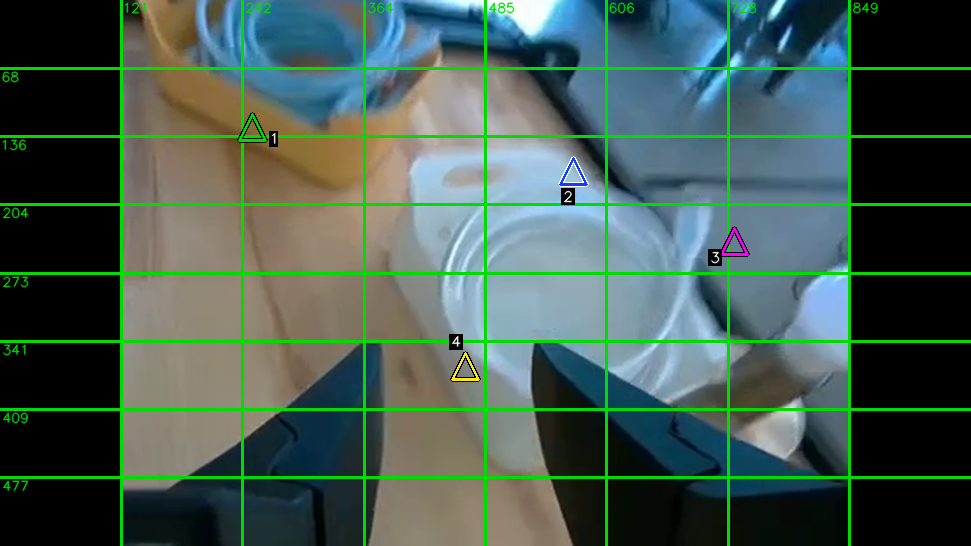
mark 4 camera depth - 33.3 cm
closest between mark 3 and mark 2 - mark 2
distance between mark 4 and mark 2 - 16.9 cm
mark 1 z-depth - 39.7 cm
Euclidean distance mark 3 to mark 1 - 216.1 cm
